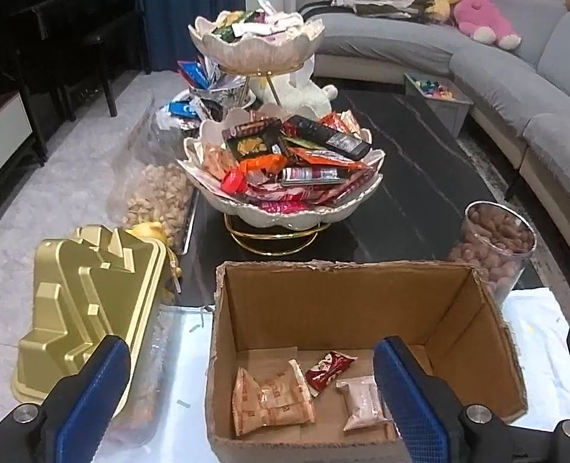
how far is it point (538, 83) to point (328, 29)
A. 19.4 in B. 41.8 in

B

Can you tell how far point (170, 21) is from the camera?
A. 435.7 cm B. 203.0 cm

B

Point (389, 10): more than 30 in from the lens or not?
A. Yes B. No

A

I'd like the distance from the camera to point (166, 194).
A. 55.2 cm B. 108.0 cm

A

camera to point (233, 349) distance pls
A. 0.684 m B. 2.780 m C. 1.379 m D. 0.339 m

D

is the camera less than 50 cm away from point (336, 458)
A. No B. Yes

B

